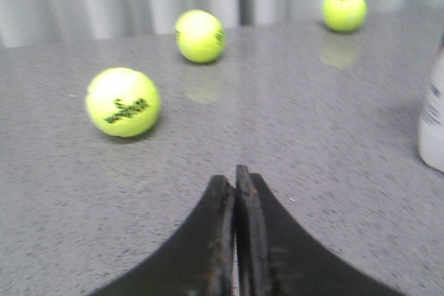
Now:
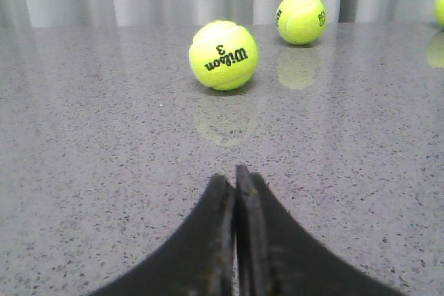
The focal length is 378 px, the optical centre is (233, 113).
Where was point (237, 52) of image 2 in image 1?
[137, 103]
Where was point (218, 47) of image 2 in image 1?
[115, 101]
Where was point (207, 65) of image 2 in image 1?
[106, 119]
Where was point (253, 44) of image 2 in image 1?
[154, 90]
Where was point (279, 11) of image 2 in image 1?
[178, 32]
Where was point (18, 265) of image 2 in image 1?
out of view
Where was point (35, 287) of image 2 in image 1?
out of view
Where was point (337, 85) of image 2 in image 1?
[238, 115]
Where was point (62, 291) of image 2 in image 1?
out of view
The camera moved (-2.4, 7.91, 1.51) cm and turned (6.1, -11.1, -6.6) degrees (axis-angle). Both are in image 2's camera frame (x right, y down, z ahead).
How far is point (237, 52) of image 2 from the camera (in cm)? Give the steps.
In image 1: (137, 103)
Lens distortion: small
Corrected for the turn = (137, 103) rotated by (-6.1, 11.1, 6.6) degrees = (211, 137)
Parallax in y = 137 - 52 = 85 px
Pixels from centre = 137 - 113 = 24 px
Depth = (focal length * move down - pixels from centre * move ahead) / parallax = (378 * 7.91 - 24 * 1.51) / 85 = (2989.98 - 36.24) / 85 = 2953.74 / 85 = 34.7 cm
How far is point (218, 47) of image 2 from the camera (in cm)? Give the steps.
In image 1: (115, 101)
Lens distortion: small
Corrected for the turn = (115, 101) rotated by (-6.1, 11.1, 6.6) degrees = (191, 132)
Parallax in y = 132 - 47 = 85 px
Pixels from centre = 132 - 113 = 19 px
Depth = (focal length * move down - pixels from centre * move ahead) / parallax = (378 * 7.91 - 19 * 1.51) / 85 = (2989.98 - 28.69) / 85 = 2961.29 / 85 = 34.8 cm
